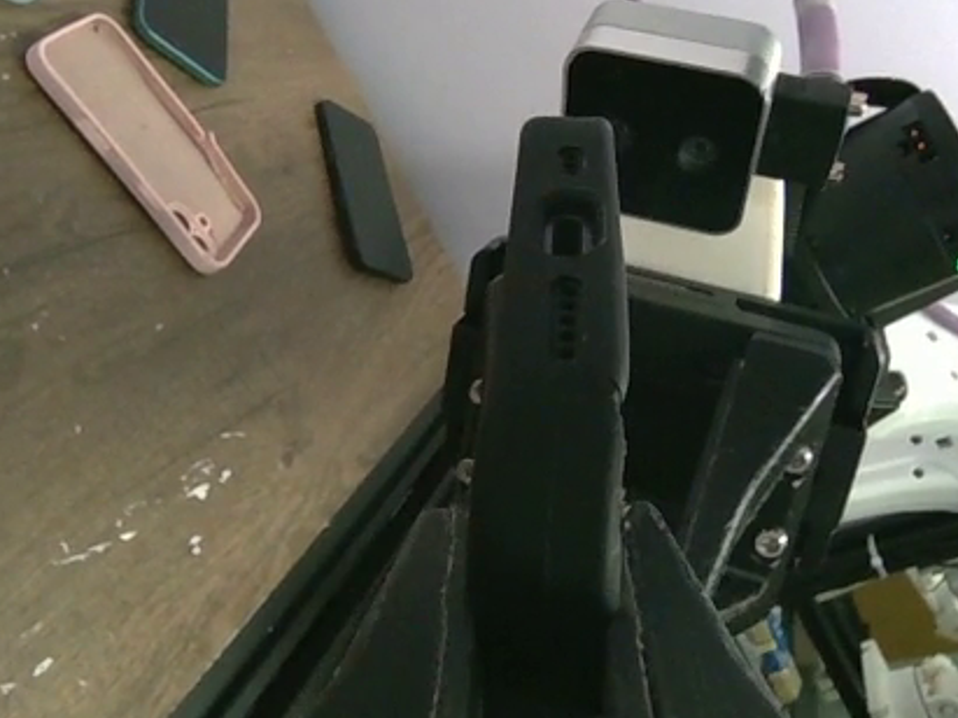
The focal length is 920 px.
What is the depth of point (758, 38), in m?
0.192
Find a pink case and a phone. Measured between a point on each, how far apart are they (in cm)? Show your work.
Pink case: at (89, 66), depth ≈ 50.1 cm
Phone: at (364, 201), depth ≈ 69.4 cm
Difference in the image plane ≈ 13.6 cm
Depth difference = 69.4 − 50.1 = 19.3 cm
Total distance = √(difference in the image plane² + depth difference²) = √(13.6² + 19.3²) = 23.6 cm
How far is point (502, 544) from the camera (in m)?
0.077
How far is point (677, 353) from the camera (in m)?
0.203
